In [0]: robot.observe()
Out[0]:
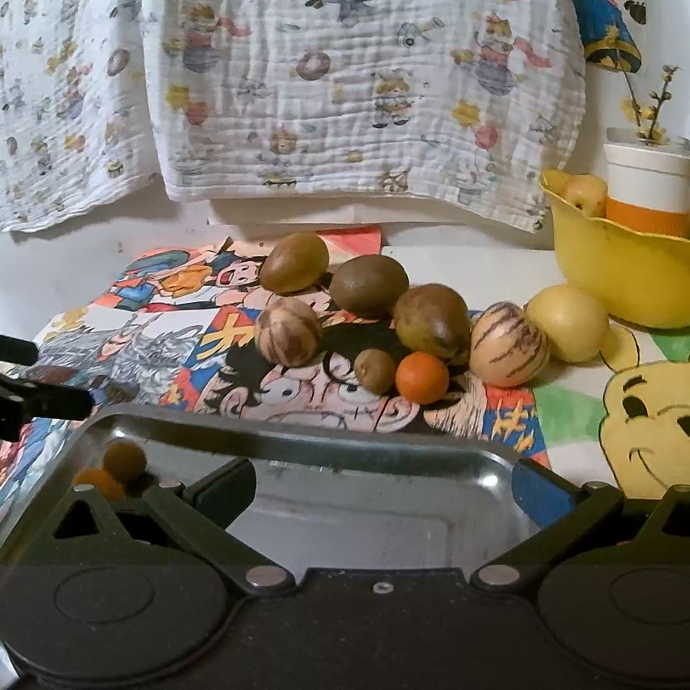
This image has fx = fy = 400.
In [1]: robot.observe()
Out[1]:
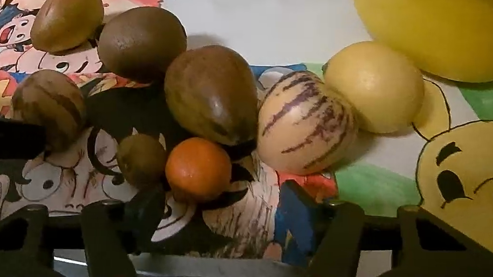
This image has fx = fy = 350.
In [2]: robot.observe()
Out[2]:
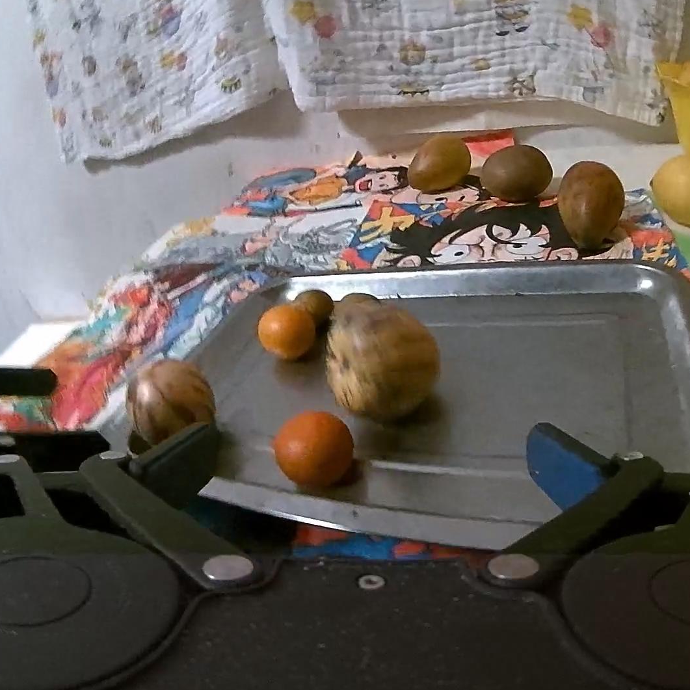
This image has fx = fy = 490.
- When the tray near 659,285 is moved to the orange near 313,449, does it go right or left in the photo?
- left
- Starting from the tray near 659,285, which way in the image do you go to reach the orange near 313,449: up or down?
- down
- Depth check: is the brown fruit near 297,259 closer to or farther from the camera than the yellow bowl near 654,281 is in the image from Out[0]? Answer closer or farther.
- farther
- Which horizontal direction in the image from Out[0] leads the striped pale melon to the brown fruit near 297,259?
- left
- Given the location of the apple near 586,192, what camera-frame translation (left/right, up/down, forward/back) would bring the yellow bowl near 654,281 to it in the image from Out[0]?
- left: 18 mm / up: 94 mm / forward: 60 mm
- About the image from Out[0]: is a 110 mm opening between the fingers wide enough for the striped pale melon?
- yes
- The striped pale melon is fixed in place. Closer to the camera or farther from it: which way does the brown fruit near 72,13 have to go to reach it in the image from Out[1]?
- closer
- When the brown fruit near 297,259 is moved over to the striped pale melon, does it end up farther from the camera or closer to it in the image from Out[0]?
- closer
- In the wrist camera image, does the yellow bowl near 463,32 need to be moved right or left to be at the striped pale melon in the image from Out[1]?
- left
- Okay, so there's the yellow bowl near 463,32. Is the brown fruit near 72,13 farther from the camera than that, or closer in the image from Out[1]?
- farther
